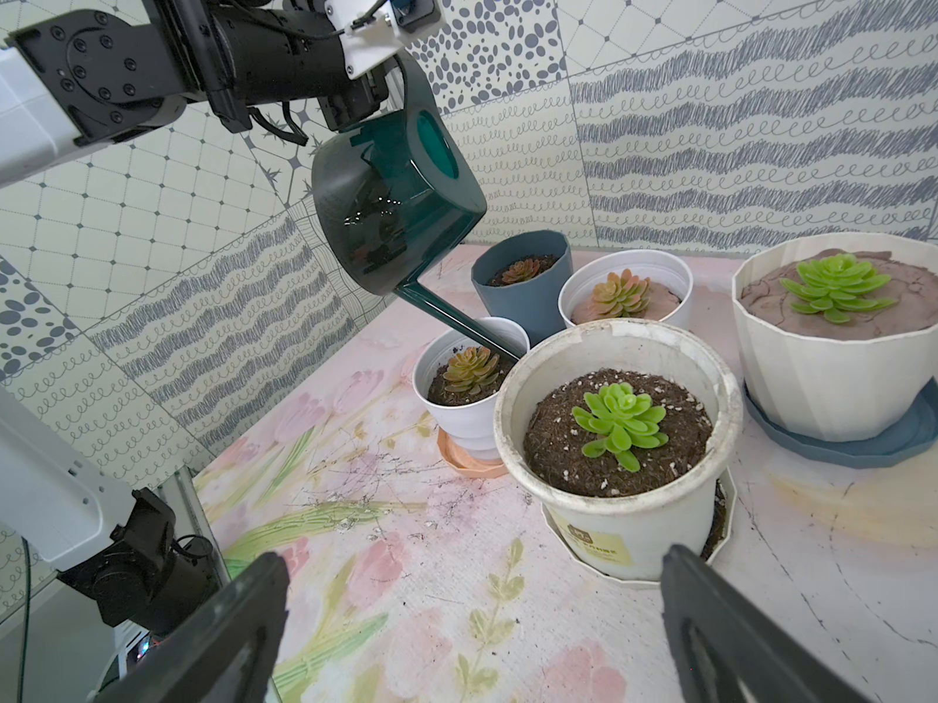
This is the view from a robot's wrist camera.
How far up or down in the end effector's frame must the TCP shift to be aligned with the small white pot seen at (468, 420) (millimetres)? down: 142
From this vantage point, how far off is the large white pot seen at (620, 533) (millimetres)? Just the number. 257
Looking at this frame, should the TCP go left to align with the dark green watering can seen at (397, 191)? yep
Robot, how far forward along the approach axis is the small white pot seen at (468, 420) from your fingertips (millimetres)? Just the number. 244
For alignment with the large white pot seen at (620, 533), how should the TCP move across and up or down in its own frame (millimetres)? right: 98 and down: 130
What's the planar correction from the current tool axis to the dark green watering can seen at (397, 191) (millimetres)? left: 68 and up: 43
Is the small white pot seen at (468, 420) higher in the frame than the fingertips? yep
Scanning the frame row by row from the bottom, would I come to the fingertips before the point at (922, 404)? yep
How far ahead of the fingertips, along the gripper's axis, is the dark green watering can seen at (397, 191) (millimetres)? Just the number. 318
